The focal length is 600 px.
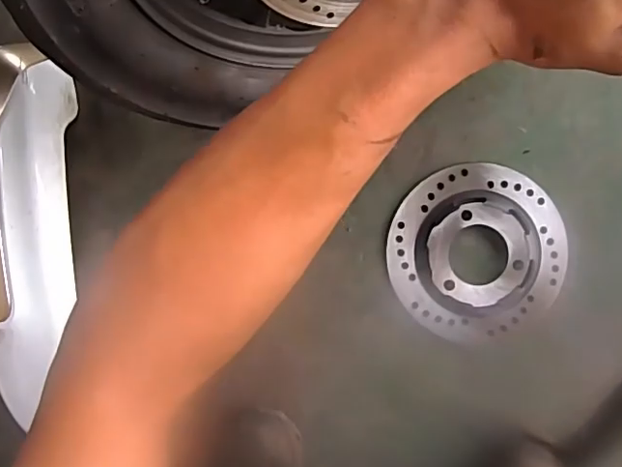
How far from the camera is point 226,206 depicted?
238mm

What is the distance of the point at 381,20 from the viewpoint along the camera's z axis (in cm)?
22.2

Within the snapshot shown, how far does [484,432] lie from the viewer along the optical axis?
56.2cm

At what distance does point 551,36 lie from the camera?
0.201 meters

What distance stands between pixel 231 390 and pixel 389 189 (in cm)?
27.4

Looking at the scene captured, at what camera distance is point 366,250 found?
0.583m

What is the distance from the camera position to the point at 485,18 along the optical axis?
0.207 metres

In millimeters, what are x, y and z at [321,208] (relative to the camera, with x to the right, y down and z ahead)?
(4, -10, 242)

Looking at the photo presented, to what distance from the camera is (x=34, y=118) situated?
61.5 centimetres

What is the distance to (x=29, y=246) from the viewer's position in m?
0.606

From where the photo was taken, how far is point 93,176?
0.650 meters

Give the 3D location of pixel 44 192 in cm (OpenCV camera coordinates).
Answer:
(-30.1, -4.2, 62.0)

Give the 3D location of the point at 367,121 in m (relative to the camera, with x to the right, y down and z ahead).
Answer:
(0.021, -0.043, 0.225)
